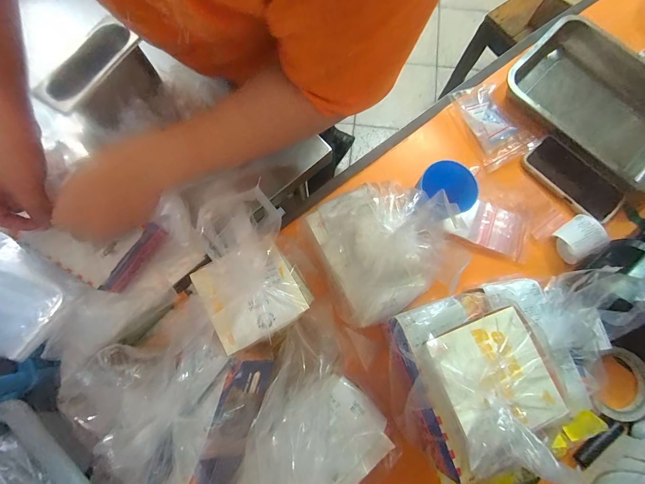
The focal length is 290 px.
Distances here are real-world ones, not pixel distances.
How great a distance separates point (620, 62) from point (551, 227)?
0.334 meters

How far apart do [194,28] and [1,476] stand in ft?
1.569

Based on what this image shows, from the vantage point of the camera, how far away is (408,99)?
1.451 metres

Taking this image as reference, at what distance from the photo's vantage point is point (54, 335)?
1.286 feet

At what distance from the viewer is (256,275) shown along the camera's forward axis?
1.159ft

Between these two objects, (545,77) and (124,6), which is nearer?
(124,6)

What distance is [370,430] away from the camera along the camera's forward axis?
0.352 metres

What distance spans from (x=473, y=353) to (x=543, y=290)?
0.207 metres

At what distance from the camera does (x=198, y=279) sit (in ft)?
1.172

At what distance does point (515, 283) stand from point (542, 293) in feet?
0.119

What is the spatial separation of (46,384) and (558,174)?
885mm

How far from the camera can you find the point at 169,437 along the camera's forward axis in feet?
1.073

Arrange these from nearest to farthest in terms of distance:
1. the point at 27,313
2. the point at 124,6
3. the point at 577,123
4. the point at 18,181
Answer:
the point at 124,6 < the point at 18,181 < the point at 27,313 < the point at 577,123

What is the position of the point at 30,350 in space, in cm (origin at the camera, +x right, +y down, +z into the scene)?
(-36.9, 13.7, 37.2)

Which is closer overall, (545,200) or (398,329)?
(398,329)

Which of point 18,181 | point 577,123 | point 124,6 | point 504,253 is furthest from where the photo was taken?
point 577,123

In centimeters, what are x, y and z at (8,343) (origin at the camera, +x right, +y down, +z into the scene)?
(-39.2, 12.6, 36.7)

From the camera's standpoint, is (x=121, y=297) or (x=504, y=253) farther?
(x=504, y=253)

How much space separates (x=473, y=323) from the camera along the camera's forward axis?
0.998 feet

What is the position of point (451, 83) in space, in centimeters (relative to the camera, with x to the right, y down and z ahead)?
(56.6, -69.7, 129.2)

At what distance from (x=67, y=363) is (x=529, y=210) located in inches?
28.67

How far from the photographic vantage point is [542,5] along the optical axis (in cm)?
92.4

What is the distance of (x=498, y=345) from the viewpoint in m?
0.302
